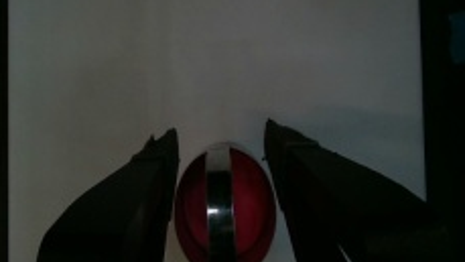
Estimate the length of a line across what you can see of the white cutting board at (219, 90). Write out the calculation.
True size ~ 28.2 cm
Edge pixels: (11, 90), (419, 90)
Size in pixels = 419 - 11 = 408 px
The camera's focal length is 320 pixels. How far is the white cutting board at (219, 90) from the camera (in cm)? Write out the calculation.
Distance from the camera = focal length * true size / size in pixels = 320 * 28.2 / 408 = 22.1 cm
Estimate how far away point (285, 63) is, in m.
0.215
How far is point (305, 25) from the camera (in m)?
0.215
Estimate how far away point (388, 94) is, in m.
0.207
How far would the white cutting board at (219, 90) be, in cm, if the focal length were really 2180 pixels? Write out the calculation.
Distance from the camera = focal length * true size / size in pixels = 2180 * 28.2 / 408 = 150.7 cm
